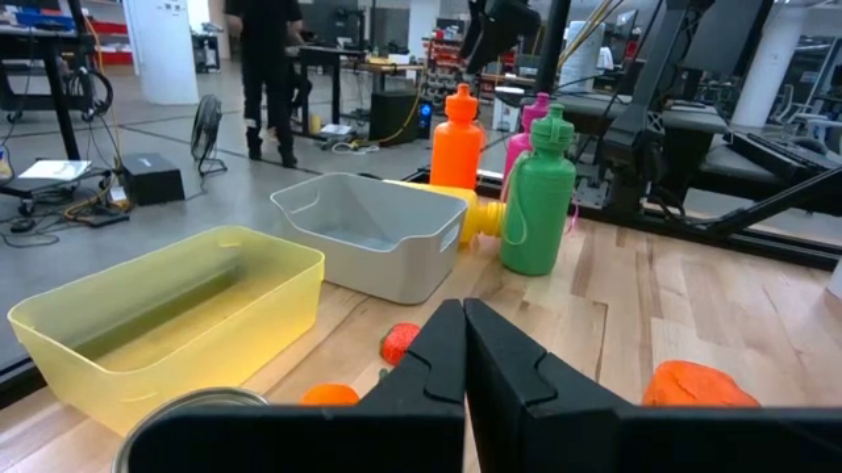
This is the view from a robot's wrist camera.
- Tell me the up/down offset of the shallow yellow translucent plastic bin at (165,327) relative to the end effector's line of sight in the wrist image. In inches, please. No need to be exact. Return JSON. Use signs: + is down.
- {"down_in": 5}
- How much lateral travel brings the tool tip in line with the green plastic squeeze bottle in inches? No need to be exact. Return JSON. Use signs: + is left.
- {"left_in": -5}
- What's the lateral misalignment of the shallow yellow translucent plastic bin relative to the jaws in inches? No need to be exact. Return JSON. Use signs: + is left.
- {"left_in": 9}
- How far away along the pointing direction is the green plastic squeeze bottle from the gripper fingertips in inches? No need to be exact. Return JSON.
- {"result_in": 14}
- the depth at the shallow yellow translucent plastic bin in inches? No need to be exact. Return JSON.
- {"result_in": 14}
